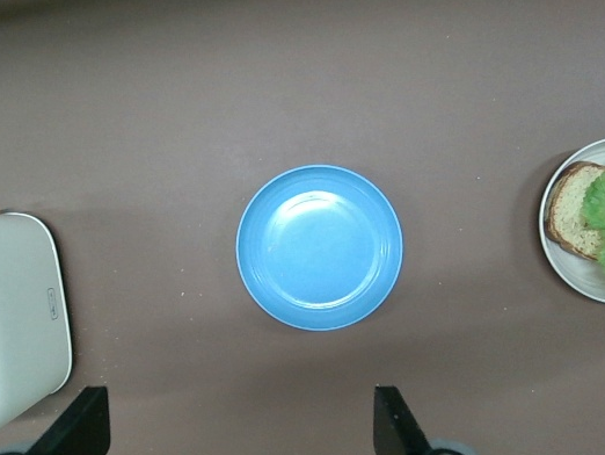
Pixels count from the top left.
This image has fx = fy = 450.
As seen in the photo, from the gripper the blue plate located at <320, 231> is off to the right.
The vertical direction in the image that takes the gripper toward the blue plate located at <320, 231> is up.
